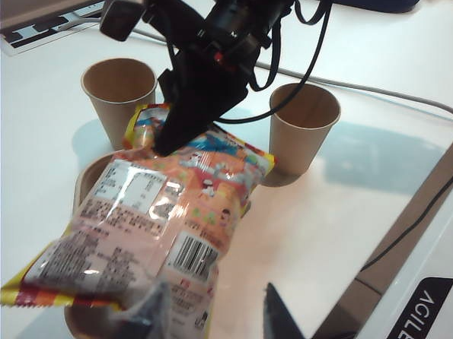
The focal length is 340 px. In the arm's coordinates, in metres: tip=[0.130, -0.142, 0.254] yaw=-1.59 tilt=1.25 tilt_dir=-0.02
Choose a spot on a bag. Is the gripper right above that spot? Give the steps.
Bag: pixel (167, 224)
Spot straight below the gripper: below the image
Gap right in the image ≈ -0.042 m
Gap up in the image ≈ 0.085 m
Image right, in the arm's axes = (cos(yaw), sin(yaw)) = (cos(-1.59), sin(-1.59)) = (-0.019, -1.000)
Image up, in the arm's axes = (-sin(yaw), cos(yaw)) = (1.000, -0.019)
Move = gap right × image right + gap up × image up = -0.042 × (-0.019, -1.000) + 0.085 × (1.000, -0.019) = (0.086, 0.040) m
New position = tip + move = (0.130, -0.142) + (0.086, 0.040) = (0.216, -0.102) m
Length of the move = √(0.086² + 0.040²) = 0.095 m
Lined up (within 0.02 m)? 0.095 ≥ 0.02, so no
